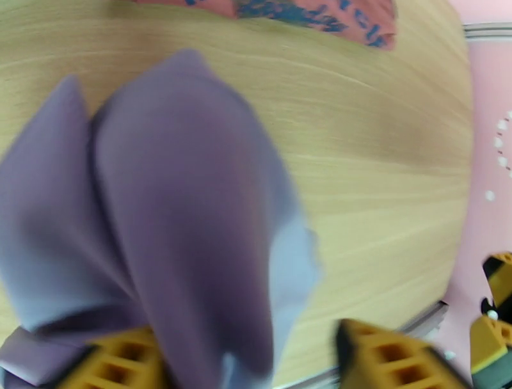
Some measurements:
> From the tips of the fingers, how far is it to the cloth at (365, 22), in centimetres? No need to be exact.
about 27 centimetres
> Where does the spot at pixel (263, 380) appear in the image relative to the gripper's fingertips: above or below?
below
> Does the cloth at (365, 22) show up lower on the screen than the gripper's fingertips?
no
